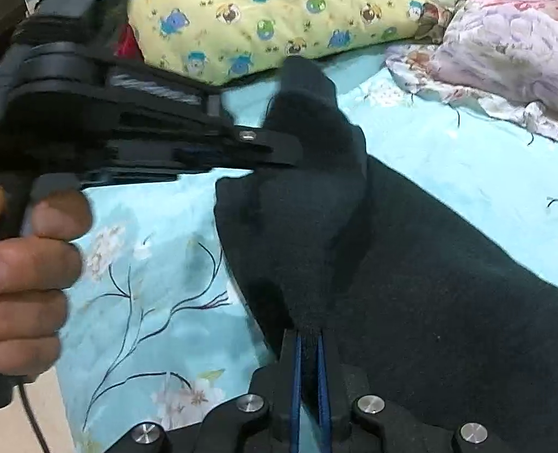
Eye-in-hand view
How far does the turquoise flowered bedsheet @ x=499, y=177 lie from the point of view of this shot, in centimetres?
~24 cm
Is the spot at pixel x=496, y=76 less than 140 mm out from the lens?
Nope
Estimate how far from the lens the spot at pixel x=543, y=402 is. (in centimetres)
~8 cm
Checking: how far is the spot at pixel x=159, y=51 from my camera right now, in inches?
~14 in
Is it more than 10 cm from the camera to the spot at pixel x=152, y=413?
Yep
